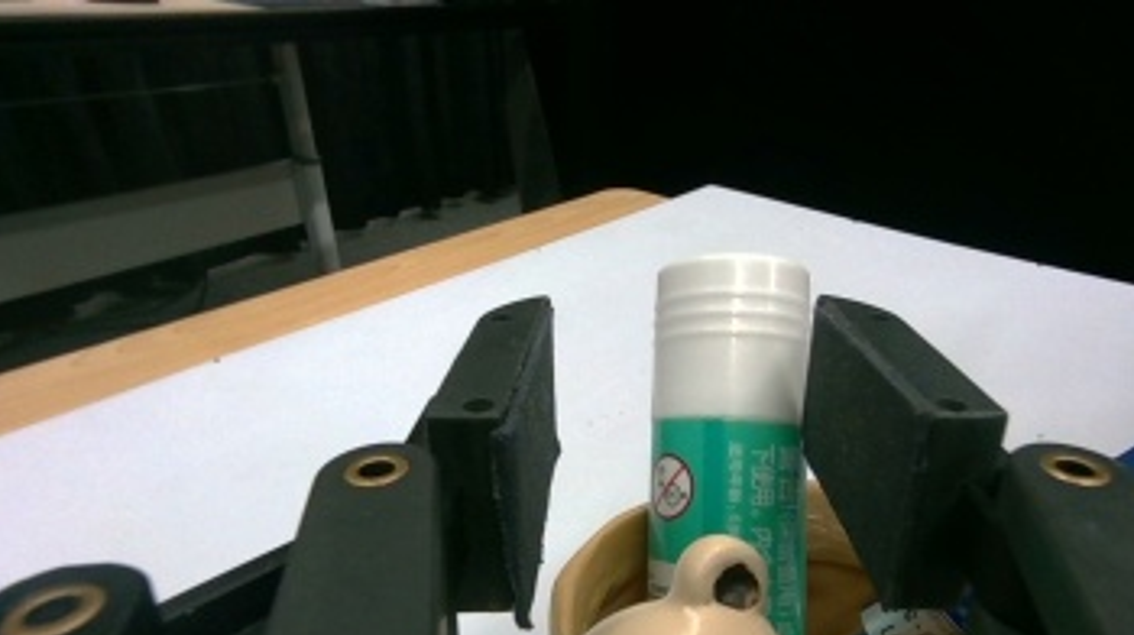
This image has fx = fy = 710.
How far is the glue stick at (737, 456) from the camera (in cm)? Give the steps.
Actual size ≈ 2.3 cm
Edges: (653, 455), (802, 457)
Size in the image = √((802 - 653)² + (457 - 455)²) = 149 px
Distance = focal length · actual size / size in the image = 710 · 2.3 / 149 = 11.0 cm
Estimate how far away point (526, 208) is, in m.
1.510
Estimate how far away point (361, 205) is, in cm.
223.1
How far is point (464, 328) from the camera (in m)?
0.351
